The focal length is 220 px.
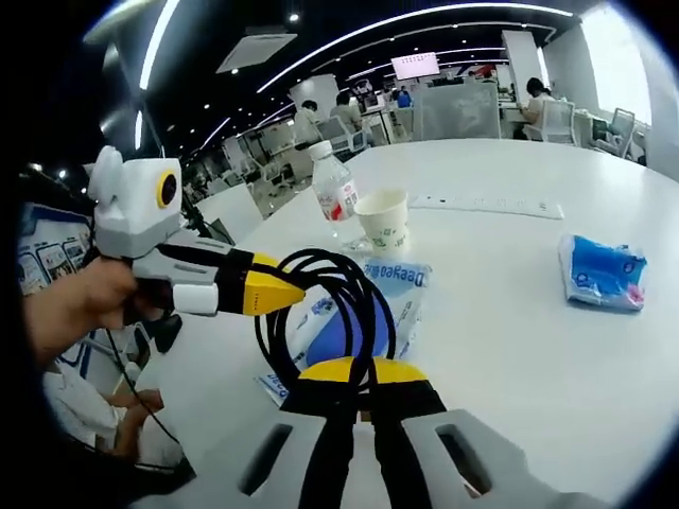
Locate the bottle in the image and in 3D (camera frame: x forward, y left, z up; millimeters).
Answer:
(333,191), at (313, 32, 96)

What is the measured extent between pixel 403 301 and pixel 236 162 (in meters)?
5.72

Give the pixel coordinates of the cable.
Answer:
(324, 302)

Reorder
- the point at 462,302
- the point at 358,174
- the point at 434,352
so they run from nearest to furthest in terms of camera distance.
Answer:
the point at 434,352 → the point at 462,302 → the point at 358,174

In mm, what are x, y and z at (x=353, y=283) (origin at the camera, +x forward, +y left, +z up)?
(154, 1, -18)

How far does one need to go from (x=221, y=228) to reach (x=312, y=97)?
4.17m

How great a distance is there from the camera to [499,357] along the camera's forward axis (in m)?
0.17

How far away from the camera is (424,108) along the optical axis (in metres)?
0.88

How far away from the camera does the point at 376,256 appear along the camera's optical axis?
0.34 meters

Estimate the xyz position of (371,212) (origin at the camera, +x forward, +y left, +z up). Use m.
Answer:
(0.338, -0.025, 0.070)

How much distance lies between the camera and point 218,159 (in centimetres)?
443.5

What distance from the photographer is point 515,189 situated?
0.38 meters

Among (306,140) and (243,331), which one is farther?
(306,140)

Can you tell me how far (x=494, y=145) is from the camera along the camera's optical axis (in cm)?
64.0

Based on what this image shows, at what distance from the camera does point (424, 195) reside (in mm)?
461

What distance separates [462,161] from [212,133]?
5.92 metres

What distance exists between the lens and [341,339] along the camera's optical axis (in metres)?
0.23

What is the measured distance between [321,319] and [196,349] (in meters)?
0.25

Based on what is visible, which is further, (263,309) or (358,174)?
(358,174)
